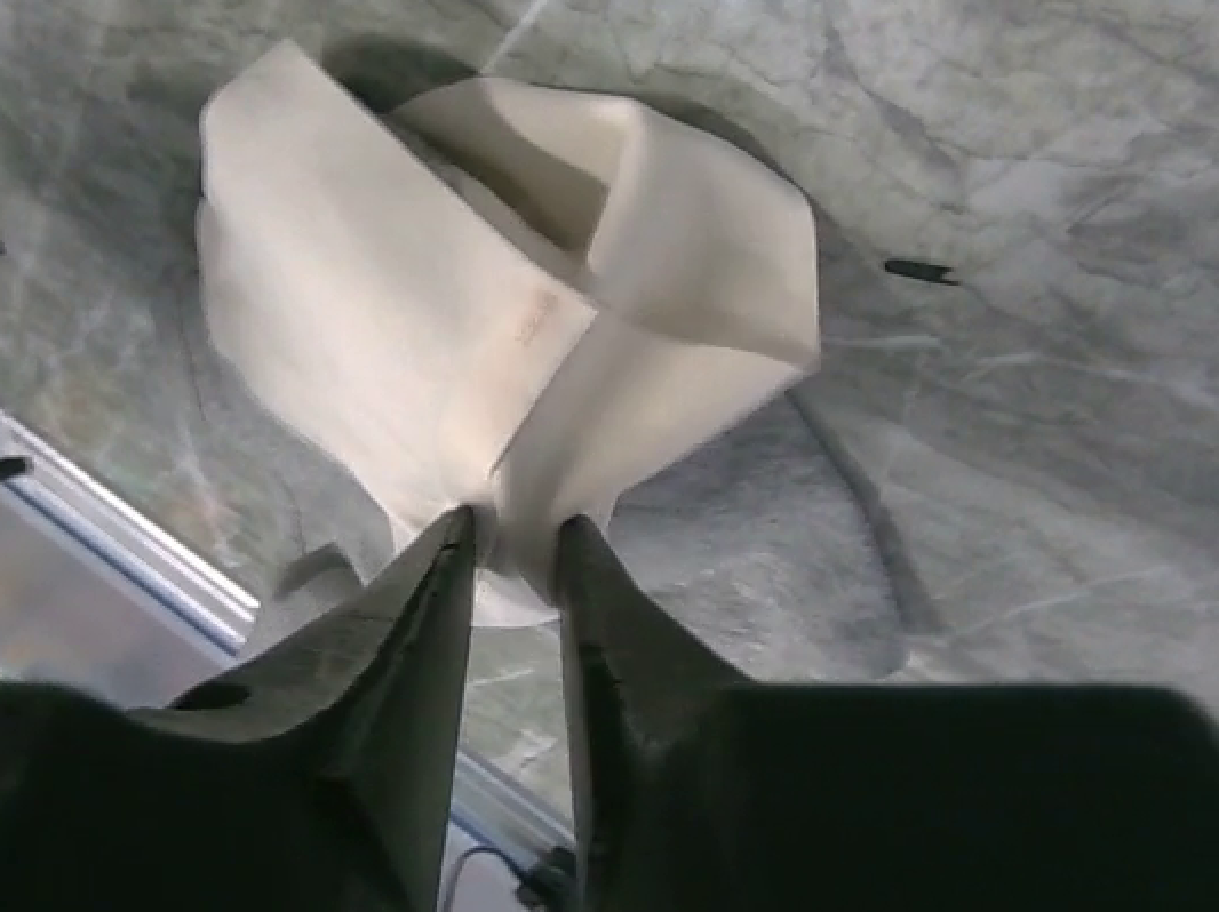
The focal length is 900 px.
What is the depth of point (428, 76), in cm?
16.8
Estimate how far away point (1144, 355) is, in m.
0.13
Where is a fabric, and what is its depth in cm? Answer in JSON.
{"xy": [511, 339], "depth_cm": 13.0}
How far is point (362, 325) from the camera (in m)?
0.14
